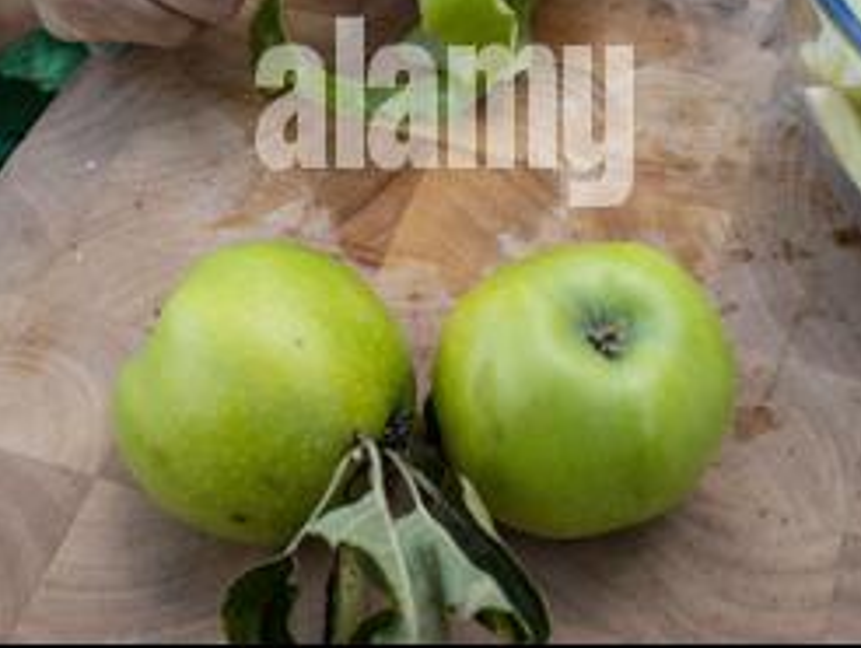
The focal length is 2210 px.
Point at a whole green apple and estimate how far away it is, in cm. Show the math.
Position in the image: (582, 390)
Edge pixels: (456, 467), (715, 309)
Span in pixels = √((715 − 456)² + (467 − 309)²) = 303 px
Actual span ≈ 8.1 cm
Depth = focal length × actual span / span in pixels = 2210 × 8.1 / 303 = 59.1 cm
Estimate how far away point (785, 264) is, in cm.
69.6
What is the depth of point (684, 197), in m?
0.714
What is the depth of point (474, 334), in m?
0.601
